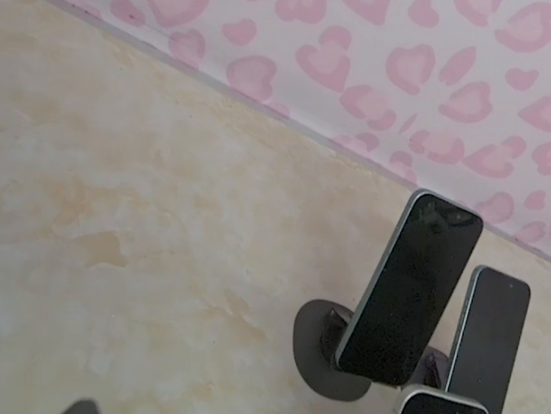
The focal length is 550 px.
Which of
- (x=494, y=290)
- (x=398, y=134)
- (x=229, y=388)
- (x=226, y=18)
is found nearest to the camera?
(x=229, y=388)

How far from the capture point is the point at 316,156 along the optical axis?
24.81 inches

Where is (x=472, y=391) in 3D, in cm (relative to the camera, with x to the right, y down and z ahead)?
(17.2, 14.6, 47.6)

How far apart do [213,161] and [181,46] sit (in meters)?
0.15

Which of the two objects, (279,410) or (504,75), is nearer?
(279,410)

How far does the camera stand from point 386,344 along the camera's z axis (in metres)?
0.44

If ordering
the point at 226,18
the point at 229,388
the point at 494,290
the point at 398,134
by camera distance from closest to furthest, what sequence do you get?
the point at 229,388 → the point at 494,290 → the point at 226,18 → the point at 398,134

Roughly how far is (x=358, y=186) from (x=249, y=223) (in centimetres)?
16.2

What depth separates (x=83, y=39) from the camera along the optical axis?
557 mm

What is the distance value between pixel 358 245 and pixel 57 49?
0.34 m

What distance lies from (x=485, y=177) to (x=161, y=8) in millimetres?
449

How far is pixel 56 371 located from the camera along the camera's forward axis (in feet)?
1.30

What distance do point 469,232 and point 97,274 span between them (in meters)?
0.28

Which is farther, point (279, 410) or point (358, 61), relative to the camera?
point (358, 61)

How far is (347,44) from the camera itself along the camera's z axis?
59.0 cm

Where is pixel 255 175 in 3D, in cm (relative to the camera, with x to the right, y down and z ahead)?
(-1.6, -3.3, 56.8)

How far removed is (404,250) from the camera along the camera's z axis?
41.3 centimetres

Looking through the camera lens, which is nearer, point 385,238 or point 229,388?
point 229,388

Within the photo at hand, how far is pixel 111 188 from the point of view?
0.48 m

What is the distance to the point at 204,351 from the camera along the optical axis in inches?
17.67

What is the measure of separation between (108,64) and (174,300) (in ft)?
0.77

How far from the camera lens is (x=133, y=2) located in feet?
1.94

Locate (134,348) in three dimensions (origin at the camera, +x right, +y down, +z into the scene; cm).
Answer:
(-9.4, 8.9, 42.6)
